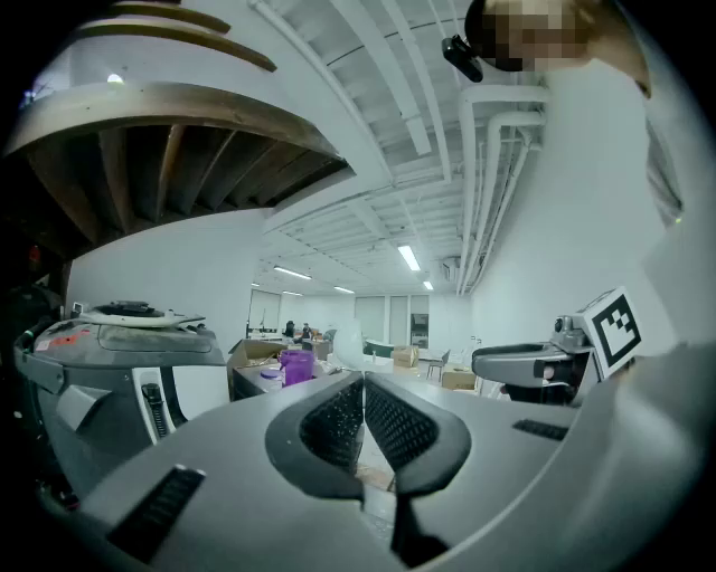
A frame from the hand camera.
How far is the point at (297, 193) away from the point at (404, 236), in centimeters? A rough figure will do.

approximately 154 centimeters

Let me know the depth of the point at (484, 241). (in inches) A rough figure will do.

approximately 84 inches

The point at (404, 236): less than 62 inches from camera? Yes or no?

no

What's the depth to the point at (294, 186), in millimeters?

approximately 1648 millimeters

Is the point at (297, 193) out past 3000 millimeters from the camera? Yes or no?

no

